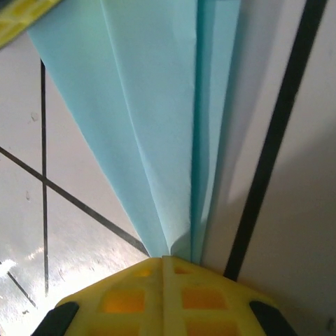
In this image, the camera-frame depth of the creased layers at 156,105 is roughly 8.0 cm.
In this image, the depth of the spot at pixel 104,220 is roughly 11.2 cm.
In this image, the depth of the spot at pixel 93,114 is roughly 9.9 cm.
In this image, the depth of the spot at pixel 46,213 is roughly 14.2 cm.
